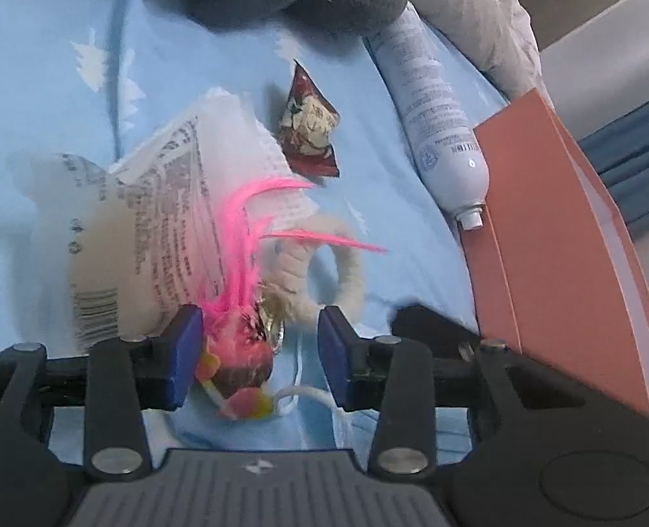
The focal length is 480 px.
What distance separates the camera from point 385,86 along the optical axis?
418 millimetres

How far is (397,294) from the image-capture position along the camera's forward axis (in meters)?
0.305

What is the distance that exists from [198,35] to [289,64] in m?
0.079

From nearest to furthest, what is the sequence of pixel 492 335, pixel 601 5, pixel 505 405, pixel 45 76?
pixel 505 405, pixel 45 76, pixel 492 335, pixel 601 5

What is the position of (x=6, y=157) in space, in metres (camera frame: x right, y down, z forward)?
(-0.116, -0.037, 0.147)

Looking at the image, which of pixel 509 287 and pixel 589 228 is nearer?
pixel 589 228

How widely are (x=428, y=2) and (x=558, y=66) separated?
160.6 cm

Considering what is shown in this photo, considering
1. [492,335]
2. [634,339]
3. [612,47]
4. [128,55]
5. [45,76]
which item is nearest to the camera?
[45,76]

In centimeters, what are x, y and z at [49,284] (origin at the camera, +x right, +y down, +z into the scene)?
(-9.3, 0.9, 14.6)

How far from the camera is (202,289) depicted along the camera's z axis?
15.0cm

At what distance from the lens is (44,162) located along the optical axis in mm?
122

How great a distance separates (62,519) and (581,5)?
7.360 feet

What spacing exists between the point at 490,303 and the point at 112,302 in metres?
0.311

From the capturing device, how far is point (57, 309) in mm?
146

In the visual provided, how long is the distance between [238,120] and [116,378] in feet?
0.387

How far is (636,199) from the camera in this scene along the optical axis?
2.021 m

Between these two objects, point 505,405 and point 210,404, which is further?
point 210,404

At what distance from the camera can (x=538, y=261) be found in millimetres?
358

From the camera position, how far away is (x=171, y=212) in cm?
14.7

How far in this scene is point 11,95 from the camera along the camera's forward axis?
0.155 meters

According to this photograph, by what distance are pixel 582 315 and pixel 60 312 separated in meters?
0.326

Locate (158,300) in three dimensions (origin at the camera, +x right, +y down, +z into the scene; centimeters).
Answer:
(-5.1, 1.2, 14.5)

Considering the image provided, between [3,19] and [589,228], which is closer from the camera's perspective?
[3,19]
